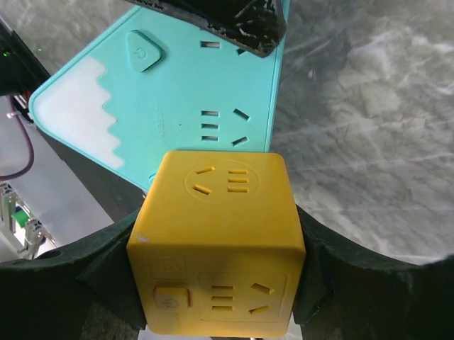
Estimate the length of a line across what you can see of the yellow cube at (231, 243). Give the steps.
True span ≈ 5.6 cm
Edges: (129, 241), (303, 246)
Span in the image = √((303 - 129)² + (246 - 241)²) = 174 px
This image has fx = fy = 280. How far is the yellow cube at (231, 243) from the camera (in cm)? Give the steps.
Distance from the camera = focal length · true span / span in the image = 280 · 5.6 / 174 = 9.0 cm
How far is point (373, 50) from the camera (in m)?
0.15
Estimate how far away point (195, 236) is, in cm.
9.0
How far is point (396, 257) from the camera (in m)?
0.20
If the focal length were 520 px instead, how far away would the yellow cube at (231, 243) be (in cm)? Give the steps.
Distance from the camera = focal length · true span / span in the image = 520 · 5.6 / 174 = 16.7 cm
